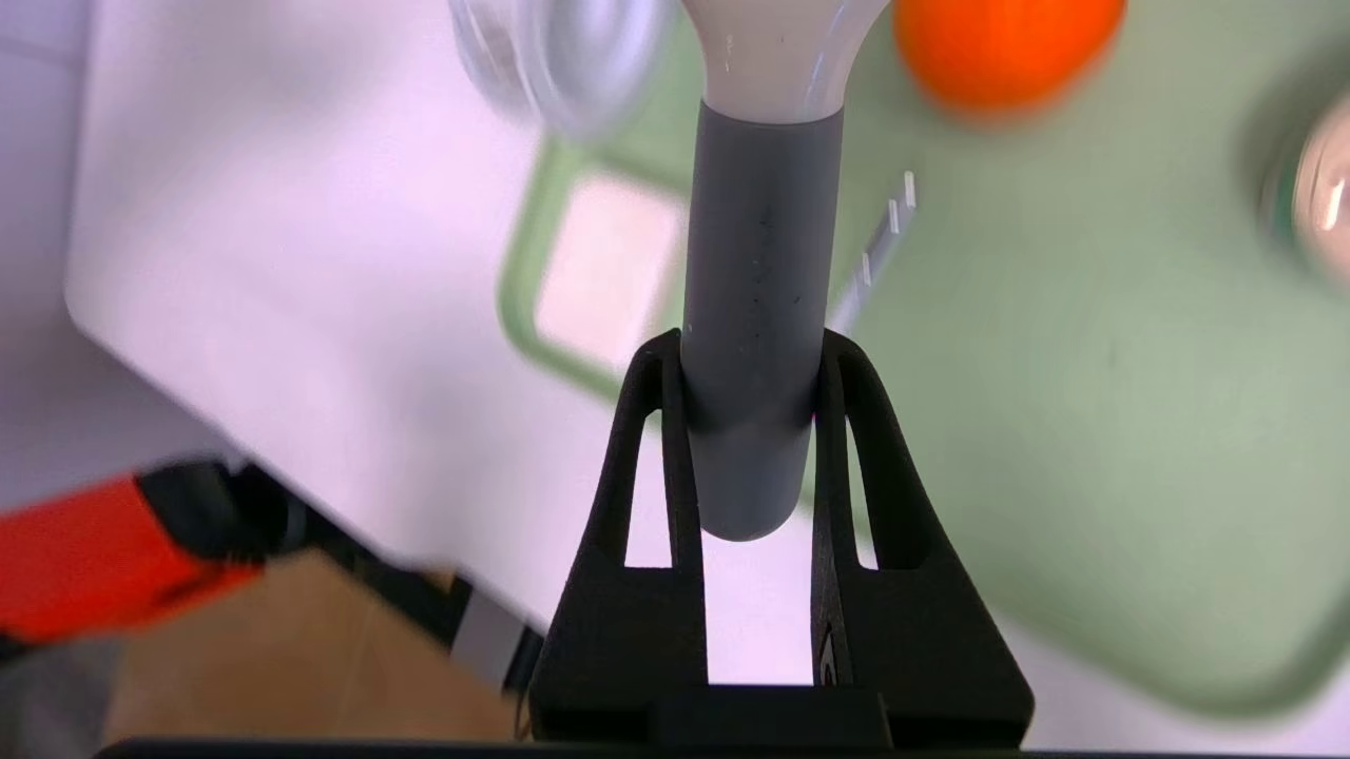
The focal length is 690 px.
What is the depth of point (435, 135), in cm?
39.4
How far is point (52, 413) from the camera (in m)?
0.583
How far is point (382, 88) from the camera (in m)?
0.408
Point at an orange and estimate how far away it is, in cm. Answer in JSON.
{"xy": [996, 54], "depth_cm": 20.7}
